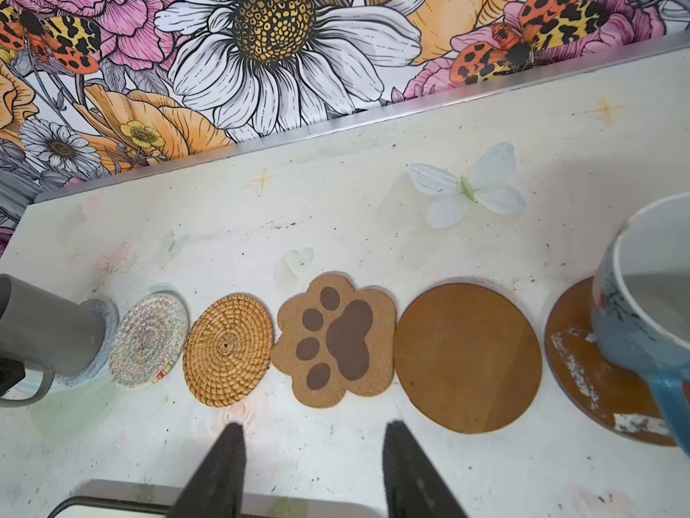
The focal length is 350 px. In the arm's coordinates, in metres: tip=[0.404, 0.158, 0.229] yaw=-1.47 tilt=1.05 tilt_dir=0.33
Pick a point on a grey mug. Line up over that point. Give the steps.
Grey mug: at (33, 327)
Spot straight below the gripper: (415, 456)
Offset right in the image ≈ -0.357 m
Offset up in the image ≈ 0.113 m
Image right, in the arm's axes = (cos(yaw), sin(yaw)) = (cos(-1.47), sin(-1.47)) = (0.101, -0.995)
Image up, in the arm's axes = (-sin(yaw), cos(yaw)) = (0.995, 0.101)
Move = offset right × image right + offset up × image up = -0.357 × (0.101, -0.995) + 0.113 × (0.995, 0.101) = (0.076, 0.367) m
Target = tip + move = (0.404, 0.158) + (0.076, 0.367) = (0.480, 0.525) m
Distance to move = √(0.076² + 0.367²) = 0.375 m
Lined up before the move (within 0.02 m)? 0.375 ≥ 0.02, so no
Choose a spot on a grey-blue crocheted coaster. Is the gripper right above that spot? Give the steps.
Grey-blue crocheted coaster: at (108, 314)
Spot straight below the gripper: (415, 456)
Offset right in the image ≈ -0.364 m
Offset up in the image ≈ 0.153 m
Image right, in the arm's axes = (cos(yaw), sin(yaw)) = (cos(-1.47), sin(-1.47)) = (0.101, -0.995)
Image up, in the arm's axes = (-sin(yaw), cos(yaw)) = (0.995, 0.101)
Move = offset right × image right + offset up × image up = -0.364 × (0.101, -0.995) + 0.153 × (0.995, 0.101) = (0.115, 0.378) m
Target = tip + move = (0.404, 0.158) + (0.115, 0.378) = (0.519, 0.536) m
Distance to move = √(0.115² + 0.378²) = 0.395 m
Lined up (within 0.02 m)? 0.395 ≥ 0.02, so no
